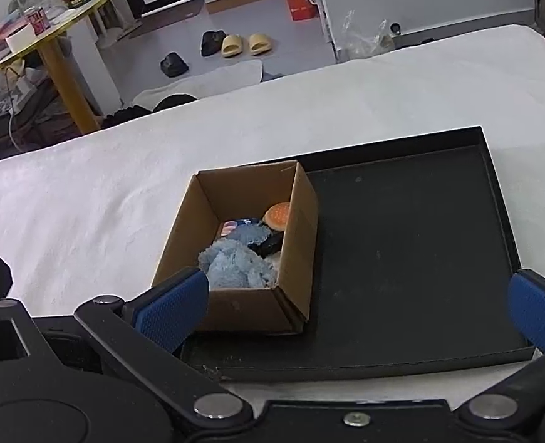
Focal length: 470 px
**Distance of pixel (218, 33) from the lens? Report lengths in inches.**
95.1 inches.

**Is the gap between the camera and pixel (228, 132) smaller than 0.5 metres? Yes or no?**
No.

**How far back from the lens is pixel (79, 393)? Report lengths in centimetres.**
6.2 centimetres.

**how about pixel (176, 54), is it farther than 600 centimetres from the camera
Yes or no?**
No.

